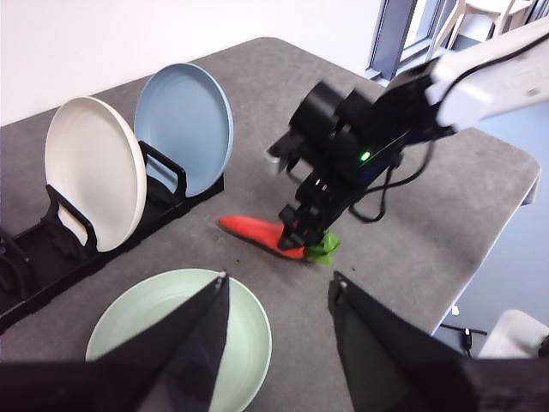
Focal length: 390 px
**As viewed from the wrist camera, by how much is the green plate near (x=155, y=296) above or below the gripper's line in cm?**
19.9 cm down.

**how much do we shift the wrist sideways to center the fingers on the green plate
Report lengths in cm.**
15.3 cm to the left.

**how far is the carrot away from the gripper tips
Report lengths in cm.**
42.0 cm.

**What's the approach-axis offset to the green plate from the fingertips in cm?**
29.4 cm.

